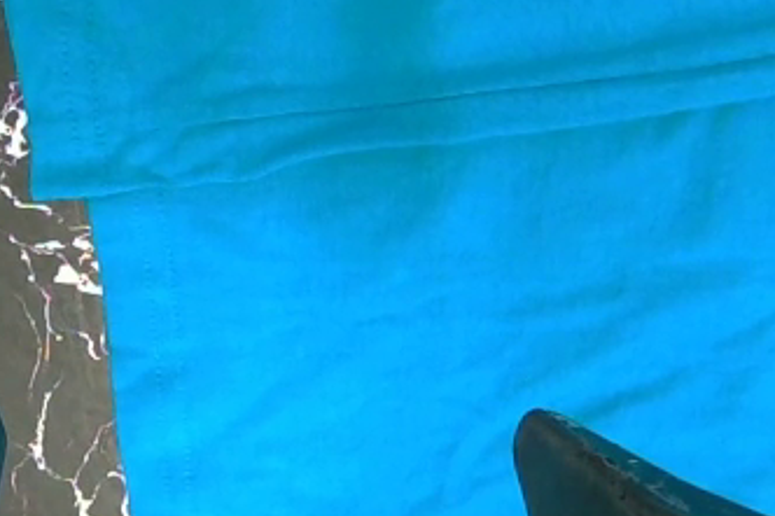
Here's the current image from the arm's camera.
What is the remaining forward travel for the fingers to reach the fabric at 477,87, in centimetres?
~10.1 centimetres
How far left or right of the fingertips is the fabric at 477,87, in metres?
Right 0.051 metres
